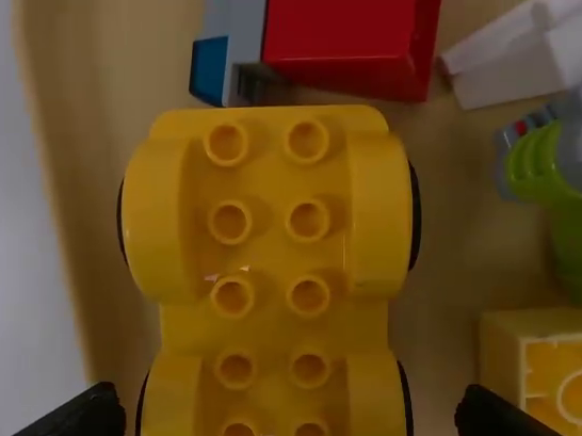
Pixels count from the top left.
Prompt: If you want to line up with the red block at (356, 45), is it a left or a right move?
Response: Pretty sure it's right.

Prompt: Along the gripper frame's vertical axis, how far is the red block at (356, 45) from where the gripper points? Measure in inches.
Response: The up/down move of the end effector in its own frame that lines it up with the red block at (356, 45) is 2.9 inches up.

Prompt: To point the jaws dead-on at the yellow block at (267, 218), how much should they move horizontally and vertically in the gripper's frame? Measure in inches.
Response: Go 0.2 inches to the left and 1.7 inches up.

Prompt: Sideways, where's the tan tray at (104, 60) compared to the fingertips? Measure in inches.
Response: Something like 1.9 inches to the left.

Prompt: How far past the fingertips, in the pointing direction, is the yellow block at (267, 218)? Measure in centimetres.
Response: Something like 1.0 centimetres.

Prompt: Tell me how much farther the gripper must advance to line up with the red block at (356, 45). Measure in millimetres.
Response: Close to 17 millimetres.

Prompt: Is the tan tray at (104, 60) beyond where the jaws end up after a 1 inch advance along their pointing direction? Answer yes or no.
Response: Yes.

